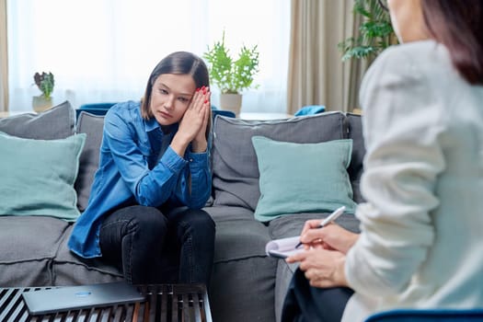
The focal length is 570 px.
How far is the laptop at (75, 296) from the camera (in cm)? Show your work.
Opposite edges: (25, 304), (137, 289)
True size ≈ 25.5 cm
Size in pixels = √((137 - 25)² + (304 - 289)²) = 113 px
Depth = focal length · true size / size in pixels = 570 · 25.5 / 113 = 128.6 cm
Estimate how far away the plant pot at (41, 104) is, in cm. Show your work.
Opposite edges: (31, 104), (52, 104)
True size ≈ 11.7 cm
Size in pixels = 52 - 31 = 21 px
Depth = focal length · true size / size in pixels = 570 · 11.7 / 21 = 317.6 cm
